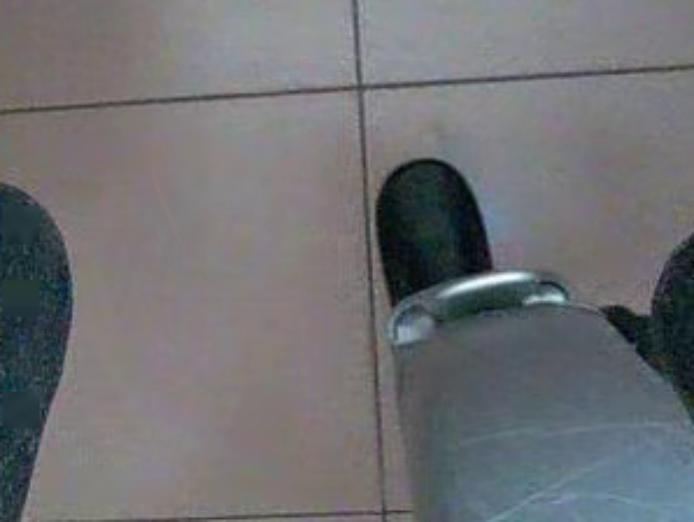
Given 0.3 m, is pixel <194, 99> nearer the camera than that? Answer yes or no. No
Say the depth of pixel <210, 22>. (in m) 0.634 m
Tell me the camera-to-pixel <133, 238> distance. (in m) 0.659 m
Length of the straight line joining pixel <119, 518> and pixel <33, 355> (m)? 0.641 m
